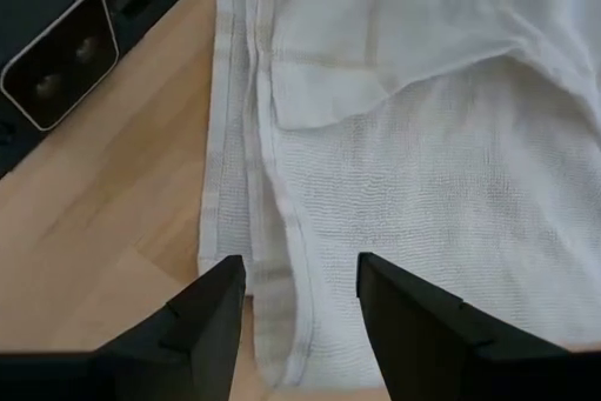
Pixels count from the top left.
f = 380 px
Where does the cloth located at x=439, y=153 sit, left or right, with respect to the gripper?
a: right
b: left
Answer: a
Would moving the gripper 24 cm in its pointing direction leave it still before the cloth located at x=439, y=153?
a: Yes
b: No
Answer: b
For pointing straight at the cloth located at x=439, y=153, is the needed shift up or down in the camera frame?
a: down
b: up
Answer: b
